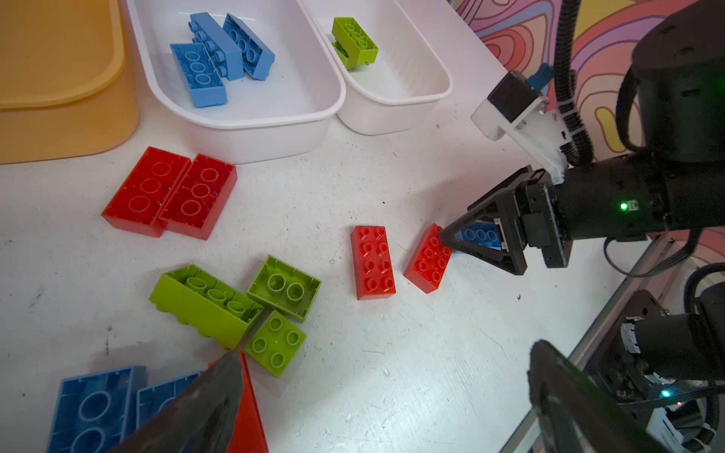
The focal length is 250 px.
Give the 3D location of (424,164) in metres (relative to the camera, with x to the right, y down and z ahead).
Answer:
(0.081, -0.073, 0.346)

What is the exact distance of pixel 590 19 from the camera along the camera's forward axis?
49.0 centimetres

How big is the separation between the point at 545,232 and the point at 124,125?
0.351 meters

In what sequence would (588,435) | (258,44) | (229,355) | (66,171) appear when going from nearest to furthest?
(588,435) < (229,355) < (66,171) < (258,44)

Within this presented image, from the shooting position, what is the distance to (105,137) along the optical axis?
20.4 cm

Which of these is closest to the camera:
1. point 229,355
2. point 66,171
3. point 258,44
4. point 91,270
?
point 229,355

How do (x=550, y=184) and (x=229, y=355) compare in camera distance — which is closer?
(x=229, y=355)

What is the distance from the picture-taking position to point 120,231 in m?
0.197

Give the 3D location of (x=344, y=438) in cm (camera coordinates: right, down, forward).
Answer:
(-1.5, 15.0, 18.8)

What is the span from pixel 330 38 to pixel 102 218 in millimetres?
361

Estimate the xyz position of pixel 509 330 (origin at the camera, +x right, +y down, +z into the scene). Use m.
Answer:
(0.159, 0.111, 0.278)

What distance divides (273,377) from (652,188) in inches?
11.46

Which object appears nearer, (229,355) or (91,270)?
(229,355)

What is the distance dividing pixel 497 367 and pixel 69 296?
0.354 meters

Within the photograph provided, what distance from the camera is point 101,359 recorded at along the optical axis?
164 mm

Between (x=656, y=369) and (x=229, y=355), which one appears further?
(x=656, y=369)

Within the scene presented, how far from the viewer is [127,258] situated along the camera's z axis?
191 mm

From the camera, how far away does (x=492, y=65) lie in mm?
563

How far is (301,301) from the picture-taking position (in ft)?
0.671

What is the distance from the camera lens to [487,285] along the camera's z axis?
0.964ft

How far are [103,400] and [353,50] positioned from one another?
384 millimetres

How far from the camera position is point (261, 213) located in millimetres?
241

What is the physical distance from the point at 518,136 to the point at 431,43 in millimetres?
407
